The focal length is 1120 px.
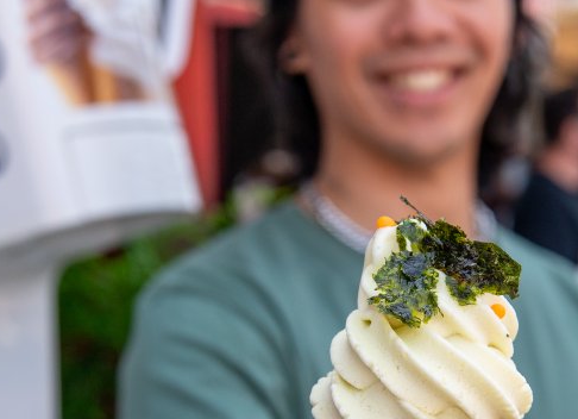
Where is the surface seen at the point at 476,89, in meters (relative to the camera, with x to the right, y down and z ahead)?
(0.21, -0.13, 1.25)

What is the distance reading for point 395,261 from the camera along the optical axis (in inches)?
27.0

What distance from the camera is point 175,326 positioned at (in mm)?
1088

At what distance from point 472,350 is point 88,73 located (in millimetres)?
1159

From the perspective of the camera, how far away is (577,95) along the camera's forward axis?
4.83 meters

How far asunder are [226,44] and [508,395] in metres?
5.49

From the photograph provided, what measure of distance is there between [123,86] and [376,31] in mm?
661

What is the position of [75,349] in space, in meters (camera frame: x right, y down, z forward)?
(-0.42, 0.28, 2.25)

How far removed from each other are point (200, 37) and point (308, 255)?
5.53 ft

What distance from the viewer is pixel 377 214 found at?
4.09ft

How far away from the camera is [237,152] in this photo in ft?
18.2

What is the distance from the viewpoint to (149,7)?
6.33 ft

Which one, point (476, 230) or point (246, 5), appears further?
point (246, 5)

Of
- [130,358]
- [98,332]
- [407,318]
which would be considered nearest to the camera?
[407,318]

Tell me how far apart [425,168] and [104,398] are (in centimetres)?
117

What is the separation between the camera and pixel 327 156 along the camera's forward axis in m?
1.31

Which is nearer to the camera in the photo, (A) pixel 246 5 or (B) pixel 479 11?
(B) pixel 479 11

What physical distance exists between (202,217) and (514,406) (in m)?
1.87

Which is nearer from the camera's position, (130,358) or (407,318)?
(407,318)

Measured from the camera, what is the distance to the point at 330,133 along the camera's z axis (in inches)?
51.1

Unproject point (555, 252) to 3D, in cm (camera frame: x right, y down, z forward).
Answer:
(91, 14, 373)

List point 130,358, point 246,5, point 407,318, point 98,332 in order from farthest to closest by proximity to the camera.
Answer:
point 246,5, point 98,332, point 130,358, point 407,318

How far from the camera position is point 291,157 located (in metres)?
1.58
